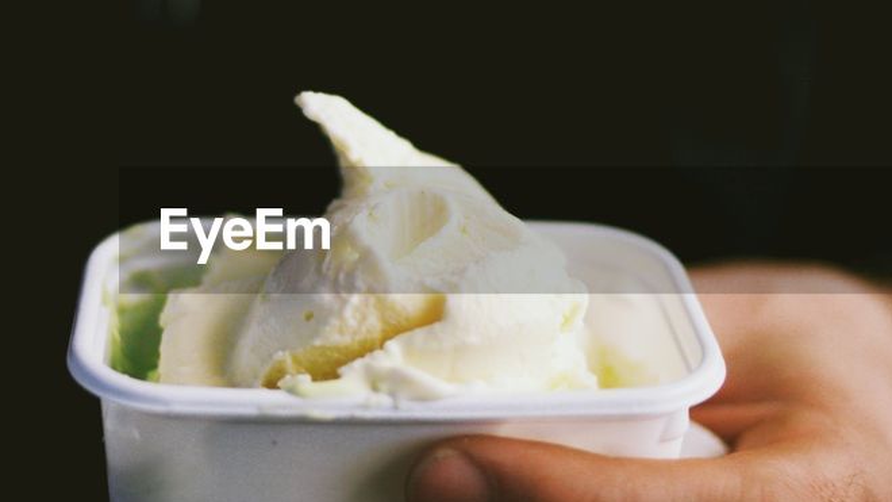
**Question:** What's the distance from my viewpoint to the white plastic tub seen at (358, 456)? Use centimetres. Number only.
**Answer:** 24.9

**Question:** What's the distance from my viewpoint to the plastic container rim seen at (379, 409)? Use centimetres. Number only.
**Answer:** 24.1

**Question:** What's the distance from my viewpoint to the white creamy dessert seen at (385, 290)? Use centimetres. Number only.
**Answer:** 26.0

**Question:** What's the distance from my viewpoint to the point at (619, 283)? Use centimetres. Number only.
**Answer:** 31.5

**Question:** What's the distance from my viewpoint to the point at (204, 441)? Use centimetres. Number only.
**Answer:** 24.7

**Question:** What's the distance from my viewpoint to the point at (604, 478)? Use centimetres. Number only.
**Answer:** 24.5

